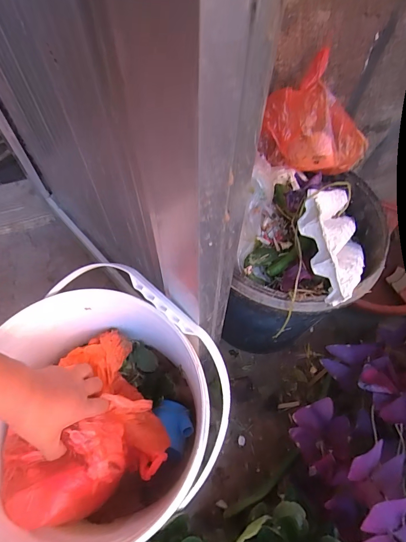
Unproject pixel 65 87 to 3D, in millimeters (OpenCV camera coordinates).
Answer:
(-127, -169, 304)

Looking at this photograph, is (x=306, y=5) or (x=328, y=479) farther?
(x=306, y=5)

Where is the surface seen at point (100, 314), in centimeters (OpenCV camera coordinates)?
(-16.0, 6.8, 51.4)

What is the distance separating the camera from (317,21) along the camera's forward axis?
0.551 m

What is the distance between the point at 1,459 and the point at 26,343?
14.8 cm

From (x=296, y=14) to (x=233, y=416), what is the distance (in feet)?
2.490

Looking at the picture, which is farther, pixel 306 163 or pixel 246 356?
pixel 246 356

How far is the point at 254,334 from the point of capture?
67.3 centimetres

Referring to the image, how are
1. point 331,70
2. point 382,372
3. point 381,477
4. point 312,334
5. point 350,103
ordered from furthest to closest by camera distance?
1. point 312,334
2. point 350,103
3. point 331,70
4. point 382,372
5. point 381,477

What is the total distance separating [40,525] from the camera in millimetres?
384

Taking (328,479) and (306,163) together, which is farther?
(306,163)

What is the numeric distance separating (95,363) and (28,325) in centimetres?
11.5

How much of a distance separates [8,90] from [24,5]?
10.43 inches

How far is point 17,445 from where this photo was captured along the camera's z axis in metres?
0.426

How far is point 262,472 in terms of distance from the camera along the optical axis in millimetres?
682

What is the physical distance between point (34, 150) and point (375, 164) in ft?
2.952

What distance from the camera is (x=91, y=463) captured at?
42.0 centimetres

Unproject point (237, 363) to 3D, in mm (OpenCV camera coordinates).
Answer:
(81, 218, 776)

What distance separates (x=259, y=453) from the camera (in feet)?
2.283

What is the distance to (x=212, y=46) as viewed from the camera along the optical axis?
0.387 ft

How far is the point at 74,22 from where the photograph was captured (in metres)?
0.233

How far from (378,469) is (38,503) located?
40.7cm

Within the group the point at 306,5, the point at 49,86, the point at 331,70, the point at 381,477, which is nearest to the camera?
the point at 49,86
